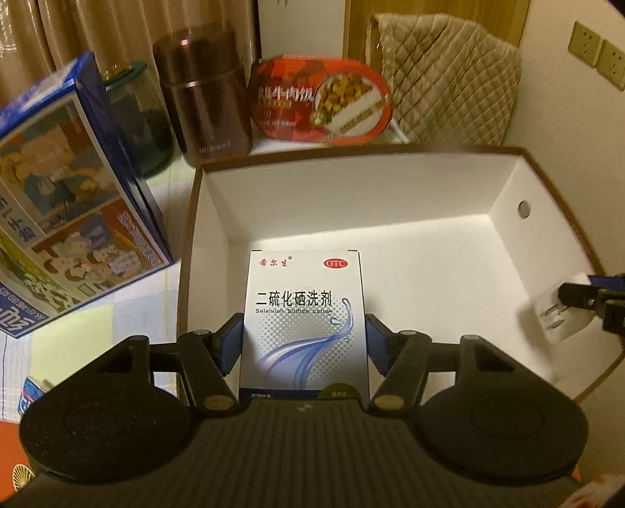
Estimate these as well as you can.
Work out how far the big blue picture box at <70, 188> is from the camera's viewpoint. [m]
0.168
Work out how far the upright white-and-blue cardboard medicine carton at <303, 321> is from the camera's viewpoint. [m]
0.133
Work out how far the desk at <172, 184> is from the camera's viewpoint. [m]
0.376
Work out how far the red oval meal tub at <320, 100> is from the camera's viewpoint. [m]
0.370
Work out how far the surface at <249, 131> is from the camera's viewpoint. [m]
0.395
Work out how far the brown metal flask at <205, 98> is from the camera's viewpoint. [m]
0.311
